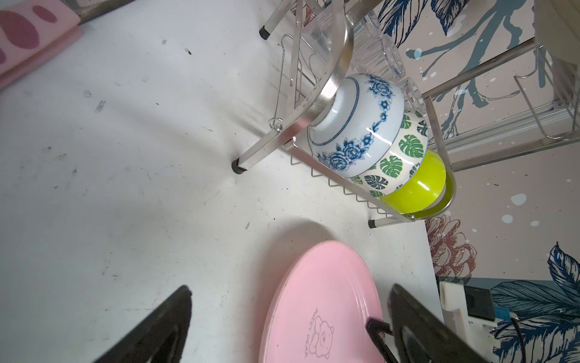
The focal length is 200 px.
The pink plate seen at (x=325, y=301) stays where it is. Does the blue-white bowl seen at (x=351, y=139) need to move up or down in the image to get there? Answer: down
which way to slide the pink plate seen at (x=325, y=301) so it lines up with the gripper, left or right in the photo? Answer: left
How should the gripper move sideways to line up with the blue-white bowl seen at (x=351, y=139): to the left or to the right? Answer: right
